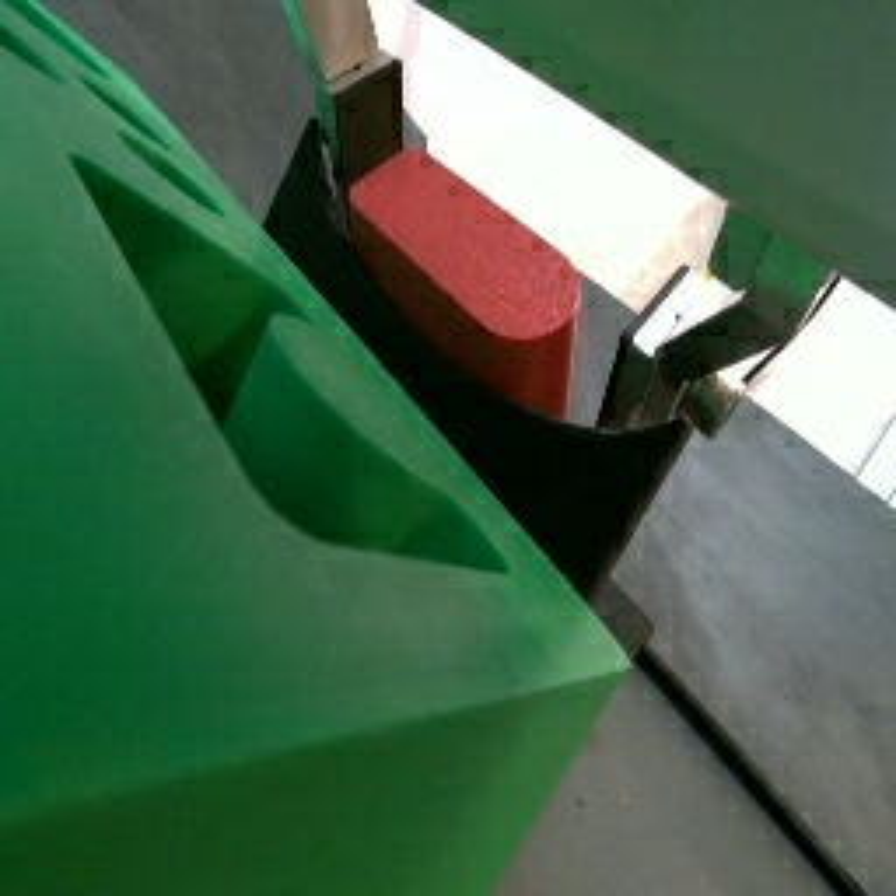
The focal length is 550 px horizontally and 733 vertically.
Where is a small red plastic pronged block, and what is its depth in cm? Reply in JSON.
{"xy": [502, 302], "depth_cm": 11.2}
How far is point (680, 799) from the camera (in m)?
0.196
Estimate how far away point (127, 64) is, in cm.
31.7
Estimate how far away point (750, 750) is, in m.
0.269
